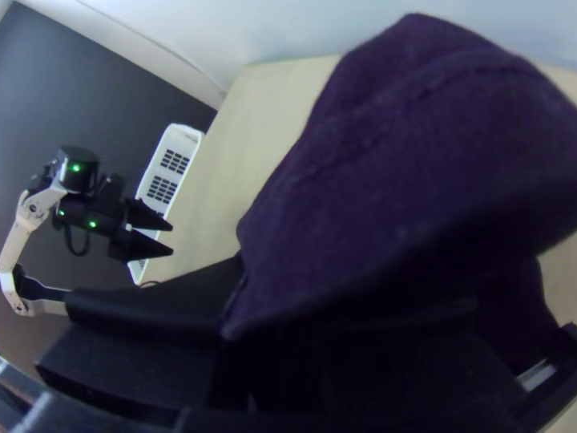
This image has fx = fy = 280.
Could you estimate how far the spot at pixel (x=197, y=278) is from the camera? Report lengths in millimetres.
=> 62
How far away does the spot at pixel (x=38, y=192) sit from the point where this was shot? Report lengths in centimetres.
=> 28.5
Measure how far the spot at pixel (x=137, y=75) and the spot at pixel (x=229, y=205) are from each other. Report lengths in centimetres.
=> 129.5
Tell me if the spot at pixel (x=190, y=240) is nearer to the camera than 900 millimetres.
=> yes
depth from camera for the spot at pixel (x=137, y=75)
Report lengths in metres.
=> 1.257
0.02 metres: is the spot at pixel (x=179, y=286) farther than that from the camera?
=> yes
